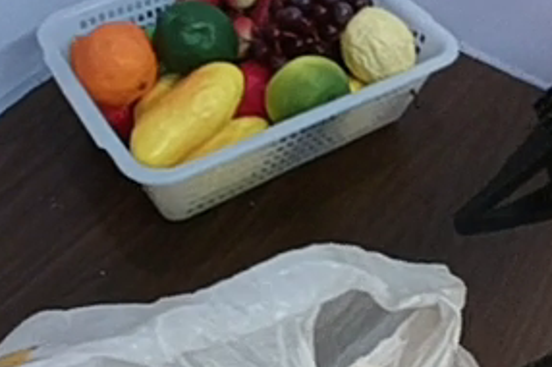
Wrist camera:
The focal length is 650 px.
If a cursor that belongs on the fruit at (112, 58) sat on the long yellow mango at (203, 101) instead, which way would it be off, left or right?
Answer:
right
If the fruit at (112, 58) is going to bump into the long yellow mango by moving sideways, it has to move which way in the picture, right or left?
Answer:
right
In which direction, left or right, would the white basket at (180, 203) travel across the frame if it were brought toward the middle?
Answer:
right
